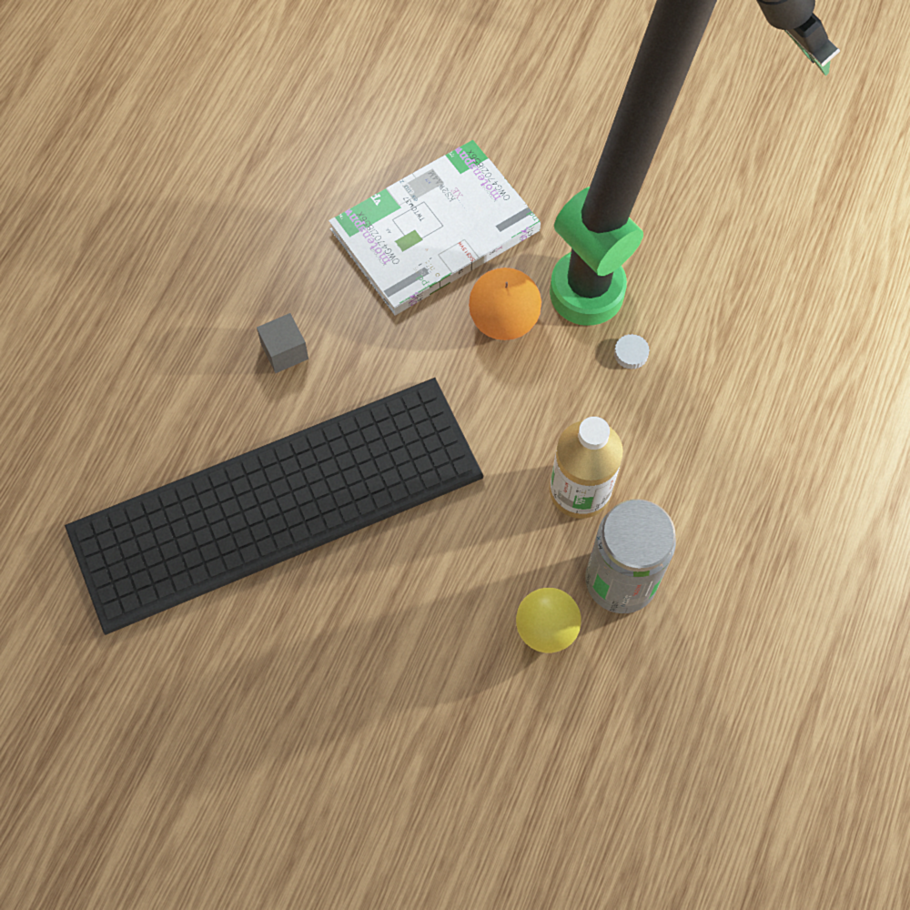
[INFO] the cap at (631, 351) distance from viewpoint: 1.59 meters
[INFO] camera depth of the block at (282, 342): 1.56 meters
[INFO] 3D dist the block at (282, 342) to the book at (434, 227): 0.24 meters
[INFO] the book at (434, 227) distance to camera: 1.64 meters
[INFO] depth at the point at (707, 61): 1.76 meters
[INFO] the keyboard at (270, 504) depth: 1.51 meters
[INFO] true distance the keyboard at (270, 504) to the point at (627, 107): 0.56 meters
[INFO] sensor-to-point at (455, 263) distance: 1.62 meters
